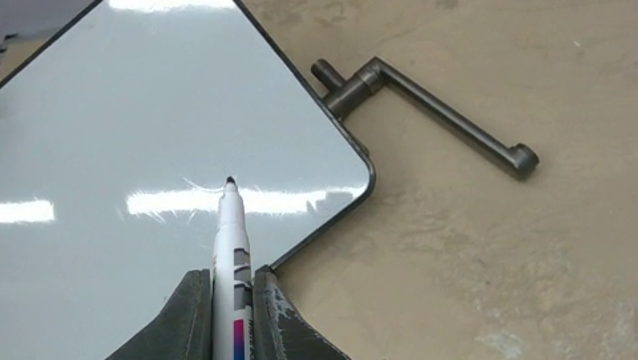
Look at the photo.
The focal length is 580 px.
Q1. Depth comparison between pixel (79,296) and pixel (234,300): which is farther?
A1. Pixel (79,296).

Q2. How far into the scene is pixel (468,284), counting from the camera, in millimetres?
A2. Approximately 478 mm.

Q3. How far from the camera would you say pixel (524,206) is, in millimetres?
A3. Approximately 494 mm.

Q4. How far apart are pixel (524,206) and pixel (75,213) in real space, point to point, in millimetres?
A4. Approximately 392 mm.

Q5. Tell me the distance from the viewpoint to pixel (75,213). Report lengths in millimetres.
A5. Approximately 511 mm.

Q6. Not the pixel distance, the real one: how far is pixel (468,284) from pixel (79,296), in millimetres?
A6. Approximately 342 mm.

Q7. What's the depth of pixel (521,64) in this frame, in millimetres?
A7. Approximately 558 mm.

Q8. Where along the depth axis is pixel (89,274), counting from the camera, in millimetres?
A8. Approximately 510 mm.

